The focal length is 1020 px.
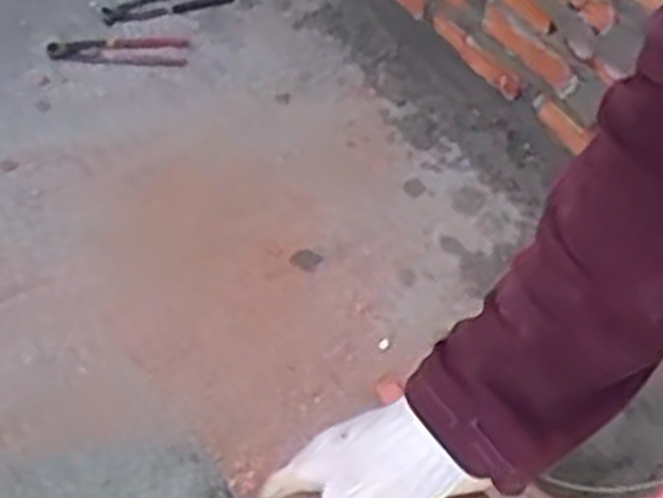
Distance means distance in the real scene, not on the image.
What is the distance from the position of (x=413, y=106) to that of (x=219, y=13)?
1.219ft

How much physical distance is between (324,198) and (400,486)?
1.034 meters

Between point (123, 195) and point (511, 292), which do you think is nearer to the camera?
point (511, 292)

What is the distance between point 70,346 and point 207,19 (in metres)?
0.633

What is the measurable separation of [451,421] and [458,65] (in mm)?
1226

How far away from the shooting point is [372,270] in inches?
56.77

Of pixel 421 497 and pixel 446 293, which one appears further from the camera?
pixel 446 293

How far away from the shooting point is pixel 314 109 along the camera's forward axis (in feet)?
5.271

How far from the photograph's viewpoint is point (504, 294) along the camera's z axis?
0.478 m

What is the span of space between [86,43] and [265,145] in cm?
36.9

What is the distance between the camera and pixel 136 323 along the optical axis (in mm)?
1388

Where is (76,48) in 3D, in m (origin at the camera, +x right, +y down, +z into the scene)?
(-0.412, -0.324, 1.676)

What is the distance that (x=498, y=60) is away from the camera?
1.538m

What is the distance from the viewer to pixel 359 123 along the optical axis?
159.3 cm

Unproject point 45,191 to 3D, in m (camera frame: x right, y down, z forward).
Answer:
(-0.416, -0.084, 1.511)

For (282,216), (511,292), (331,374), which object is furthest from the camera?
(282,216)

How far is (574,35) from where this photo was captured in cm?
136.4

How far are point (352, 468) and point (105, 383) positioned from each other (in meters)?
0.890

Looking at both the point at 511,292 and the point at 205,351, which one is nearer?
the point at 511,292

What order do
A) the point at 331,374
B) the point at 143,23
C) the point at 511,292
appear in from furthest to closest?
the point at 143,23
the point at 331,374
the point at 511,292

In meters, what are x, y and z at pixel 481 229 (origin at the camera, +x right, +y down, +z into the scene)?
(0.218, -0.028, 1.479)

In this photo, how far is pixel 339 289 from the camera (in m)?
1.417

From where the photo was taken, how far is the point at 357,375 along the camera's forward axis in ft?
4.300
